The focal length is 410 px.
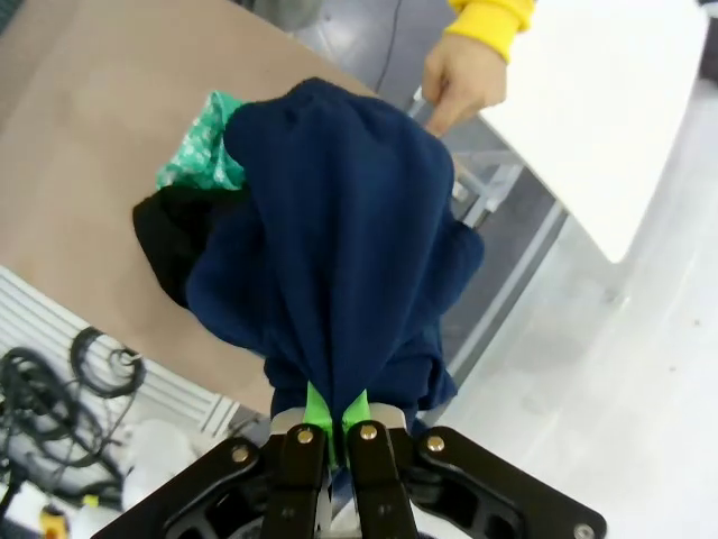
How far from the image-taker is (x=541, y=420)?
1.355 m

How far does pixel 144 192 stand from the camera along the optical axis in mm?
588

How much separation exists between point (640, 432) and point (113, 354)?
1.452 meters

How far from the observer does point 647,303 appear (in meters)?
1.207

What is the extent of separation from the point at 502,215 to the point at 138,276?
1564mm

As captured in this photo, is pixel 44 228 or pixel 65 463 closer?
pixel 44 228

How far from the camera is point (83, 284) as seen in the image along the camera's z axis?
59.0 centimetres

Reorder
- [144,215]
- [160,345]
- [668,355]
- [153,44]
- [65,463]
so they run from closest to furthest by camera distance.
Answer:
[144,215] < [153,44] < [160,345] < [65,463] < [668,355]

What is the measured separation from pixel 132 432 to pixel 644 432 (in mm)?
1414

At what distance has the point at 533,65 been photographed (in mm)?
719

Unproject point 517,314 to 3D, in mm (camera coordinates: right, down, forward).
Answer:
(732, 162, 1773)

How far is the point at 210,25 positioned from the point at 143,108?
175 mm

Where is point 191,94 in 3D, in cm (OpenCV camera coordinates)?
(-26.6, -29.5, 57.1)

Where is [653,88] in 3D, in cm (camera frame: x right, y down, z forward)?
(81.3, -52.5, 82.2)

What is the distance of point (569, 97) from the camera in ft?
2.487

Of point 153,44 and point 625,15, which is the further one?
point 625,15

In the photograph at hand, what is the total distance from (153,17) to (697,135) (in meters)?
1.991

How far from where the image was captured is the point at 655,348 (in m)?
1.094

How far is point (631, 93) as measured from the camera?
0.803m

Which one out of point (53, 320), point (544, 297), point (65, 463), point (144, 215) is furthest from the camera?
point (544, 297)

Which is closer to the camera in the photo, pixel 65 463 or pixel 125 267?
pixel 125 267

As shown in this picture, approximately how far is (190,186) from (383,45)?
1.337 m

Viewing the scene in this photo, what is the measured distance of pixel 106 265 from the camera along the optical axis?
0.595 meters
